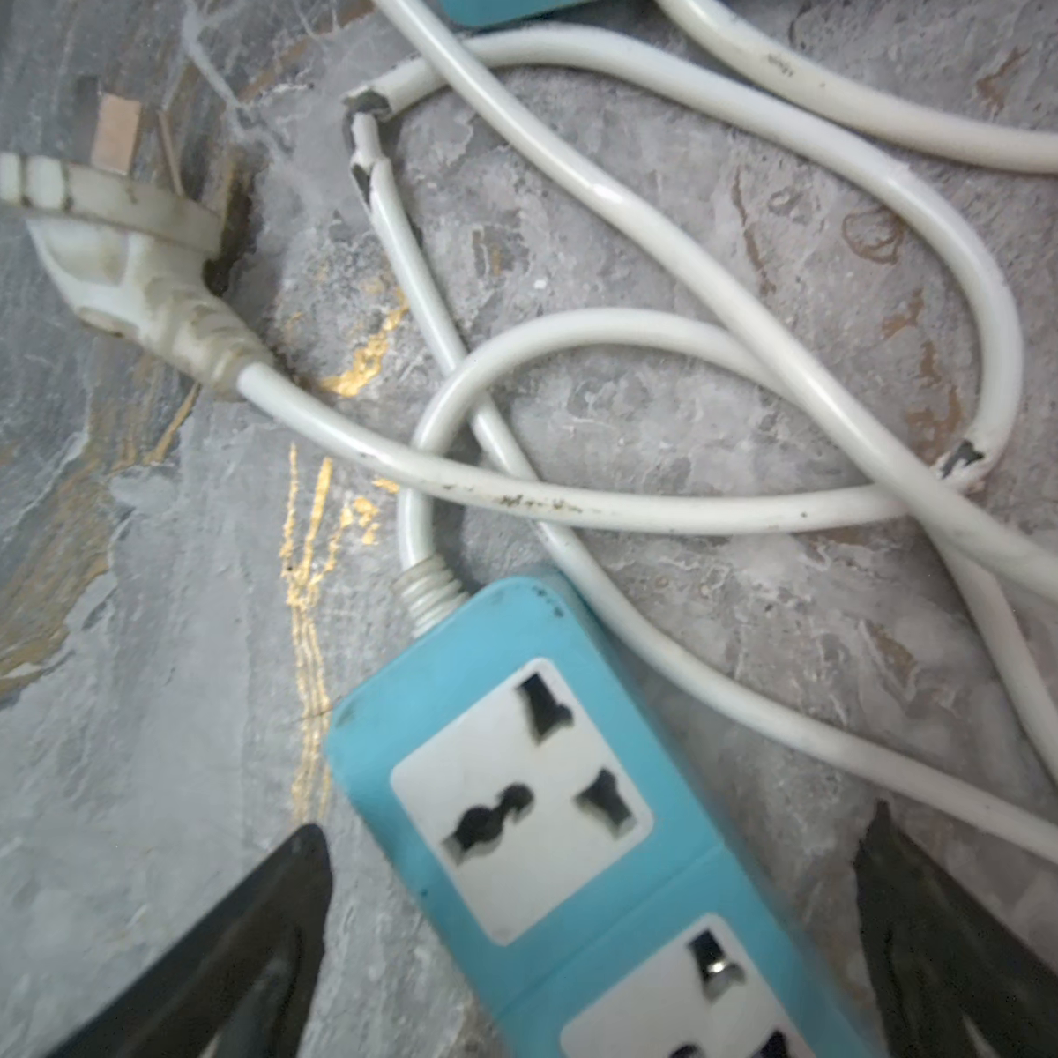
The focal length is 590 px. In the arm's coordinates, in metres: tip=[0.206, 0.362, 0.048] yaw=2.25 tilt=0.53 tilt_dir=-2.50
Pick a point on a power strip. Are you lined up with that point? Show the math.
Power strip: at (589, 890)
Where the gripper would land: (602, 843)
Gap right in the picture ≈ -0.002 m
Gap up in the picture ≈ -0.007 m
Picture right, in the arm's axes = (cos(yaw), sin(yaw)) = (cos(2.25), sin(2.25)) = (-0.628, 0.778)
Picture up, in the arm's axes = (-sin(yaw), cos(yaw)) = (-0.778, -0.628)
Move = gap right * picture right + gap up * picture up = -0.002 * (-0.628, 0.778) + (-0.007) * (-0.778, -0.628) = (0.007, 0.003) m
Target = tip + move = (0.206, 0.362) + (0.007, 0.003) = (0.213, 0.365) m
Distance to move = sqrt(0.007^2 + 0.003^2) = 0.008 m
Lined up (within 0.02 m)? 0.008 < 0.02, so yes
